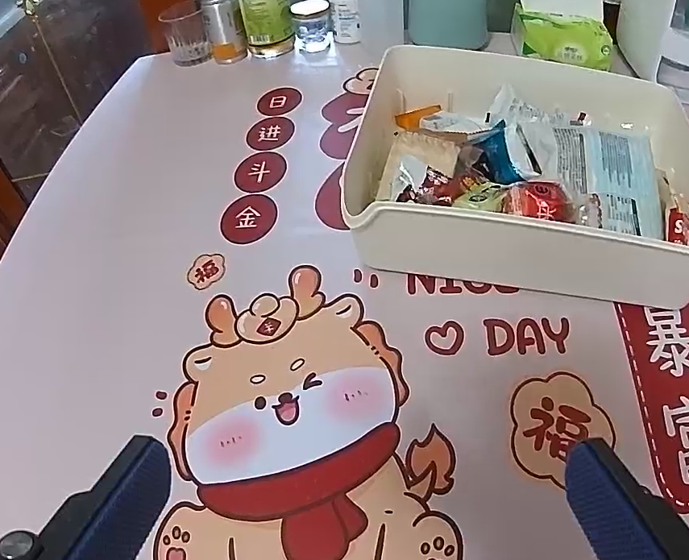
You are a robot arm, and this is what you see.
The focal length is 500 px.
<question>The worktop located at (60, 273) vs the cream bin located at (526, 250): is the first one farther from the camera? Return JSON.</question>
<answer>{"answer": true}</answer>
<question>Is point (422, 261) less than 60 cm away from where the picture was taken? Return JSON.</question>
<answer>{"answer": true}</answer>
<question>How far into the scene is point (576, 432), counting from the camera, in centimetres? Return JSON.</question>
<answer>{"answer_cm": 30.9}</answer>
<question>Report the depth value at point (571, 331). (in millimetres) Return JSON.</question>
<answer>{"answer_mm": 357}</answer>
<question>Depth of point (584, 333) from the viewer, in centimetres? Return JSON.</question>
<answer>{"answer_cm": 35.5}</answer>
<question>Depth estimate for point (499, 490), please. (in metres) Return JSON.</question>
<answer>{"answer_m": 0.293}</answer>
